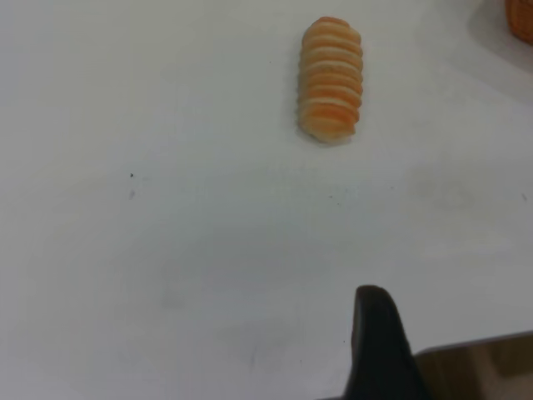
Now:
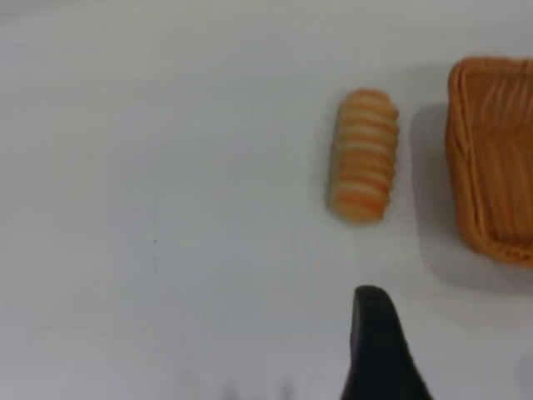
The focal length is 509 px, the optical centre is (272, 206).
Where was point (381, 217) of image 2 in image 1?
[354, 131]
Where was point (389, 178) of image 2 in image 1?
[357, 94]
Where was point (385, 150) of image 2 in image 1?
[351, 68]
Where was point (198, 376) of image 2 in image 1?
[180, 294]
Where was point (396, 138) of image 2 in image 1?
[360, 59]
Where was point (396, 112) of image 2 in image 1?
[359, 37]
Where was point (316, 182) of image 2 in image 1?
[286, 110]
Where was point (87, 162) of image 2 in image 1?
[57, 109]
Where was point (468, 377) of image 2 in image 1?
[455, 272]
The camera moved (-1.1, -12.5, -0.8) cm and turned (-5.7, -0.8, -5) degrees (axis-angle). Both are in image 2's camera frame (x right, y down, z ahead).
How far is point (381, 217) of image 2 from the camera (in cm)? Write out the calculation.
In image 1: (354, 131)
Lens distortion: small
With the camera's turn undone = (354, 131) rotated by (5.7, 0.8, 5) degrees = (372, 86)
Shift in y = 86 - 217 = -131 px
Pixels from centre = 86 - 206 = -120 px
Depth = (focal length × move down - pixels from centre × move ahead) / shift = (509 × (-12.5) - (-120) × (-0.8)) / (-131) = (-6362.5 - 96) / (-131) = -6458.5 / (-131) = 49.3 cm
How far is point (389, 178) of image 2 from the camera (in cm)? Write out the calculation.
In image 1: (357, 94)
Lens distortion: small
With the camera's turn undone = (357, 94) rotated by (5.7, 0.8, 5) degrees = (379, 48)
Shift in y = 48 - 178 = -130 px
Pixels from centre = 48 - 206 = -158 px
Depth = (focal length × move down - pixels from centre × move ahead) / shift = (509 × (-12.5) - (-158) × (-0.8)) / (-130) = (-6362.5 - 126.4) / (-130) = -6488.9 / (-130) = 49.9 cm
